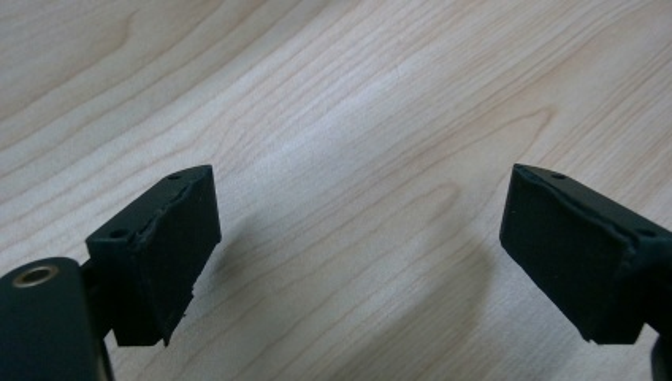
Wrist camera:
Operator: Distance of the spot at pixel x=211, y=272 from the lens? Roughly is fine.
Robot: Approx. 10 cm.
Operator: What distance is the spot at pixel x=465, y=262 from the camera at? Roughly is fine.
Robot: Approx. 11 cm.
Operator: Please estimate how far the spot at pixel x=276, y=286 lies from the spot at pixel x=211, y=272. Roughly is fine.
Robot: Approx. 2 cm.
